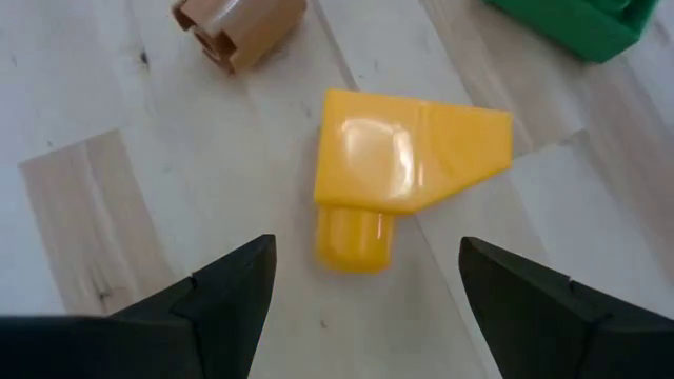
The yellow wedge-shaped block seen at 411,153 is how far from the camera? Reply in plain English. -> The estimated depth of the yellow wedge-shaped block seen at 411,153 from the camera is 108 millimetres.
distance camera the green block seen at 585,24
Reply in plain English. -> The camera sees the green block seen at 585,24 at a depth of 138 millimetres.
How much farther from the camera is pixel 360,74 than the brown block seen at 240,25? Reply in plain English. -> With the brown block seen at 240,25 set to zero depth, pixel 360,74 sits at 27 millimetres.
